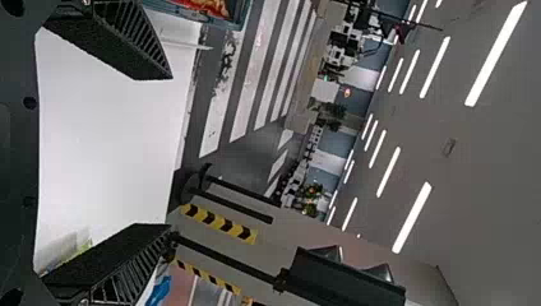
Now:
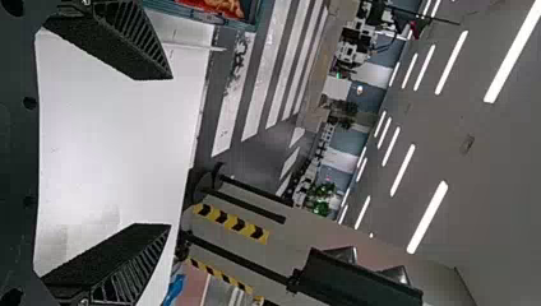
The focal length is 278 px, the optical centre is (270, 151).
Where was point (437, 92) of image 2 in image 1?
[421, 96]
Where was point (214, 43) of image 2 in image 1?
[202, 43]
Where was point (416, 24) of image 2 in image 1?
[401, 29]
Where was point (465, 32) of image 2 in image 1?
[447, 37]
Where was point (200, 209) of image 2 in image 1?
[188, 210]
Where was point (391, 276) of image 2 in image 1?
[376, 274]
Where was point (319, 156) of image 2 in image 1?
[307, 158]
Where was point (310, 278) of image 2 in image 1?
[297, 277]
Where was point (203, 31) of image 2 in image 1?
[190, 29]
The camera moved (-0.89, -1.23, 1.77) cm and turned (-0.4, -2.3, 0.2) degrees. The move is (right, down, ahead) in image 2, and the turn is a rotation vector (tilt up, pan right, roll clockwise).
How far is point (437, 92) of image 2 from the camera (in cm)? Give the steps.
Same point in image 1: (421, 96)
Lens distortion: small
Without the rotation = (421, 96) rotated by (0.4, 2.3, -0.2) degrees = (436, 92)
Shift in x = 436 - 437 = -1 px, too small to triangulate
Depth ~ 571.2 cm
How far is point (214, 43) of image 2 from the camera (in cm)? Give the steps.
Same point in image 1: (202, 43)
Lens distortion: small
Without the rotation = (202, 43) rotated by (0.4, 2.3, -0.2) degrees = (213, 42)
Shift in x = 213 - 214 = -1 px, too small to triangulate
Depth ~ 207.8 cm
